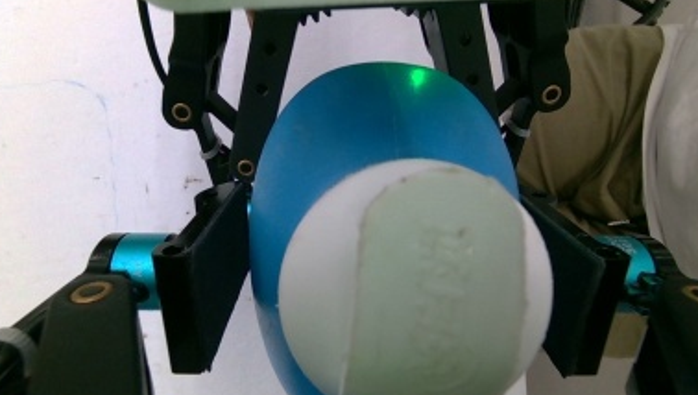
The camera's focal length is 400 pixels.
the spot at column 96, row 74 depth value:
29.3 cm
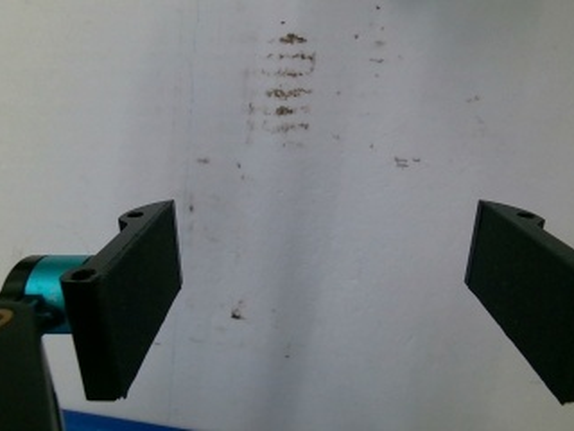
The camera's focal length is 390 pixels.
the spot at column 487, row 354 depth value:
24.4 cm
